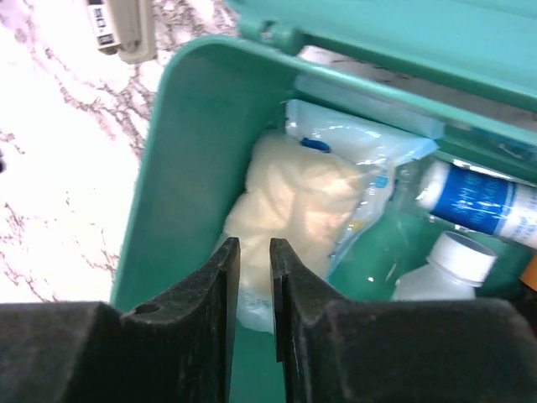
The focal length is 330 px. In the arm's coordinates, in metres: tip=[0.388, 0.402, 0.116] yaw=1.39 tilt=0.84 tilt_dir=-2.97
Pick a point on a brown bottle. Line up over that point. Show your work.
Brown bottle: at (524, 302)
Where the gripper would land: (282, 227)
Gap right in the image ≈ 0.125 m
Gap up in the image ≈ -0.036 m
Image right, in the arm's axes = (cos(yaw), sin(yaw)) = (cos(1.39), sin(1.39)) = (0.180, 0.984)
Image up, in the arm's axes = (-sin(yaw), cos(yaw)) = (-0.984, 0.180)
Move = gap right * image right + gap up * image up = 0.125 * (0.180, 0.984) + (-0.036) * (-0.984, 0.180) = (0.058, 0.117) m
New position = tip + move = (0.388, 0.402) + (0.058, 0.117) = (0.446, 0.519) m
Length of the move = sqrt(0.058^2 + 0.117^2) = 0.131 m
Lined up already (within 0.02 m)? 0.131 >= 0.02, so no
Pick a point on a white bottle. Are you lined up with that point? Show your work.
White bottle: at (459, 266)
Where the gripper would land: (282, 227)
Gap right in the image ≈ 0.092 m
Gap up in the image ≈ -0.018 m
Image right, in the arm's axes = (cos(yaw), sin(yaw)) = (cos(1.39), sin(1.39)) = (0.180, 0.984)
Image up, in the arm's axes = (-sin(yaw), cos(yaw)) = (-0.984, 0.180)
Move = gap right * image right + gap up * image up = 0.092 * (0.180, 0.984) + (-0.018) * (-0.984, 0.180) = (0.034, 0.087) m
New position = tip + move = (0.388, 0.402) + (0.034, 0.087) = (0.422, 0.489) m
Length of the move = sqrt(0.034^2 + 0.087^2) = 0.093 m
Lined up (within 0.02 m)? 0.093 >= 0.02, so no
